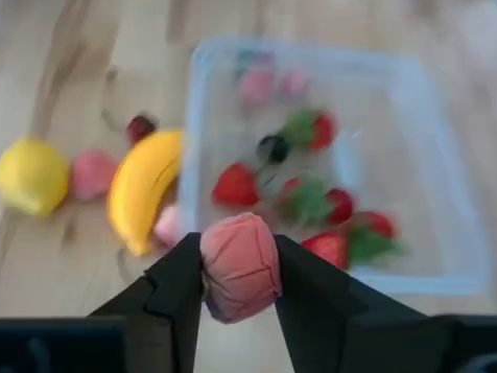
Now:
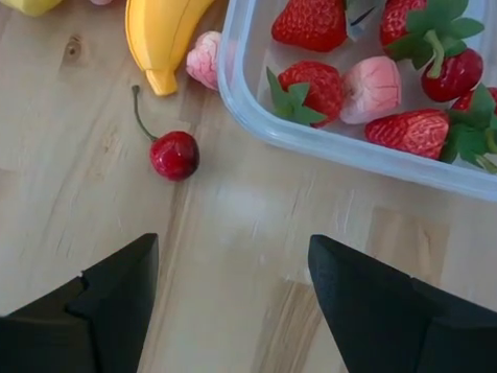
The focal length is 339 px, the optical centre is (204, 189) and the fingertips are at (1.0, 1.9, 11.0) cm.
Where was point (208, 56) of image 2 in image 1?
[169, 224]
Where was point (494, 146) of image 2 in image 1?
[374, 249]
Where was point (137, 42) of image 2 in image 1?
[119, 219]
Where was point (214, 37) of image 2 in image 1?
[171, 209]
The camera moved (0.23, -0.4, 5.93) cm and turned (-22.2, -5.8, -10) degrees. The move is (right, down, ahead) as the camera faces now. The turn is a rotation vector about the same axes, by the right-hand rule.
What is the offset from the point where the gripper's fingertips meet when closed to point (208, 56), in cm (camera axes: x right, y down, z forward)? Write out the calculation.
Match in image 1: (169, 224)
Lens distortion: small
Without the rotation = (169, 224) rotated by (22.2, 5.8, 10) degrees = (209, 87)
Parallax in y = 87 - 56 = 31 px
Pixels from centre = 87 - 189 = -102 px
Depth = (focal length * move down - pixels from centre * move ahead) / parallax = (339 * (-0.4) - (-102) * 5.93) / 31 = (-135.6 - (-604.86)) / 31 = 469.26 / 31 = 15.1 cm
Right of the camera = (x - centre x) * depth / focal length = (208 - 204) * 15.1 / 339 = 0.2 cm
Down from the camera = (y - centre y) * depth / focal length = (56 - 189) * 15.1 / 339 = -5.9 cm
From the fingertips = (right, down, depth) - fingertips = (0.2, -5.9, 15.1) - (1.0, 1.9, 11.0) = (-0.8, -7.8, 4.1) cm
Between the fingers? no
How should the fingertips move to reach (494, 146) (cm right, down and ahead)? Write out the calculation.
Match in image 1: (374, 249)
Lens distortion: small
Without the rotation = (374, 249) rotated by (22.2, 5.8, 10) degrees = (415, 150)
Parallax in x = 415 - 494 = -79 px
Pixels from centre = 415 - 204 = 211 px
Depth = (focal length * move right - pixels from centre * move ahead) / parallax = (339 * 0.23 - 211 * 5.93) / (-79) = (77.97 - 1251.23) / (-79) = -1173.26 / (-79) = 14.9 cm
Right of the camera = (x - centre x) * depth / focal length = (494 - 204) * 14.9 / 339 = 12.7 cm
Down from the camera = (y - centre y) * depth / focal length = (146 - 189) * 14.9 / 339 = -1.9 cm
From the fingertips = (right, down, depth) - fingertips = (12.7, -1.9, 14.9) - (1.0, 1.9, 11.0) = (11.7, -3.8, 3.9) cm
Between the fingers? no
